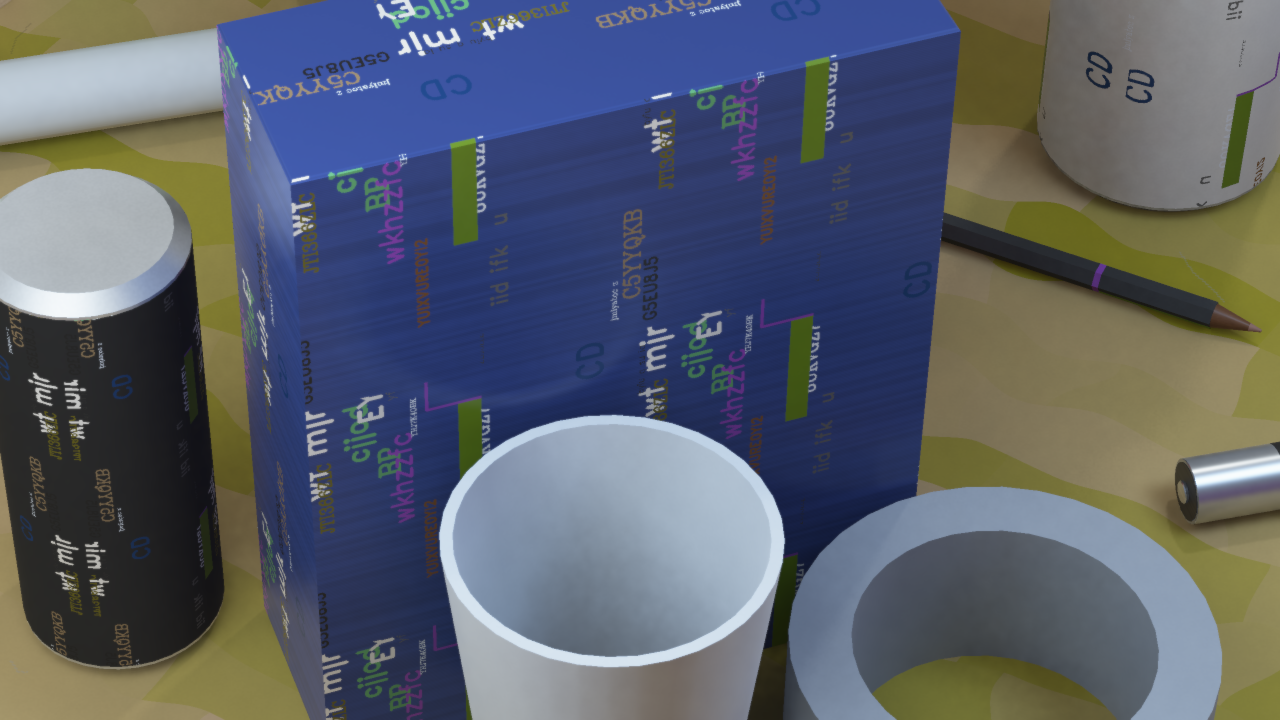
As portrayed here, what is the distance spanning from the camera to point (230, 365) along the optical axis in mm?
1057

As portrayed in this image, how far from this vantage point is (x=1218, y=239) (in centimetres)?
110.1

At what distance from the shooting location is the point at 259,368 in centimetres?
90.8

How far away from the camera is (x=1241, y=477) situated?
1.007 metres

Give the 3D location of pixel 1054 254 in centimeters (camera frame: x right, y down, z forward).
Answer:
(12.1, -3.1, 108.4)

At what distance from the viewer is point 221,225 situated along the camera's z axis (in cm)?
109.9

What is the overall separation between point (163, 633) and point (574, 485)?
0.437 ft

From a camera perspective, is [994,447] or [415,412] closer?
[415,412]

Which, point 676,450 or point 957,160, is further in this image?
point 957,160

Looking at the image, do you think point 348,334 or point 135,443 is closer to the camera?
point 348,334

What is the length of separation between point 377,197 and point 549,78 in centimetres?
4.9

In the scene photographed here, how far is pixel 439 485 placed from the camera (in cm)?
89.4

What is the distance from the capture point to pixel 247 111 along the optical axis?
0.841 metres

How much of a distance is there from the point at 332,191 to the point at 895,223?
0.147 m

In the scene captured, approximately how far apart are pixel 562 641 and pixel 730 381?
79mm

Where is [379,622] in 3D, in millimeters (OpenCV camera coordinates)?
(-64, 65, 920)

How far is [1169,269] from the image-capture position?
109.2 centimetres
